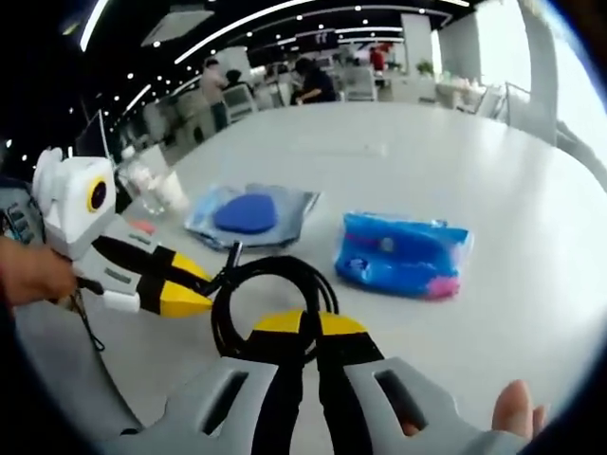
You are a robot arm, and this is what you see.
Q: Depth ordering question: the surface at (158, 136) in front of the surface at (224, 85) relative to the camera?
A. No
B. Yes
A: A
Q: Estimate how far from the lens the white table near (398, 161) is.
A. 0.18 m
B. 0.34 m
C. 0.65 m
A: B
Q: How far back from the lens is the surface at (163, 145)?
A. 3.77 m
B. 8.10 m
C. 1.76 m
D. 0.82 m
A: A
Q: closer to camera: the surface at (287, 77) or the blue packet near (403, 254)?
A. the blue packet near (403, 254)
B. the surface at (287, 77)
A: A
Q: How far away does the surface at (248, 157) sit from the point where this was shot?
A. 0.49 m
B. 0.93 m
C. 0.25 m
A: A
Q: What distance separates the surface at (220, 118) from the camera?
A. 1.33 m
B. 2.65 m
C. 10.46 m
D. 5.26 m
A: B
Q: Could you work out the distance between the white table near (398, 161) and the blue packet near (403, 254)?
A. 0.51 m
B. 0.34 m
C. 0.16 m
D. 0.23 m
A: D
Q: Find the distance between the surface at (248, 157) and the surface at (224, 85).
A. 10.03 m
B. 2.89 m
C. 1.55 m
D. 5.39 m
A: B
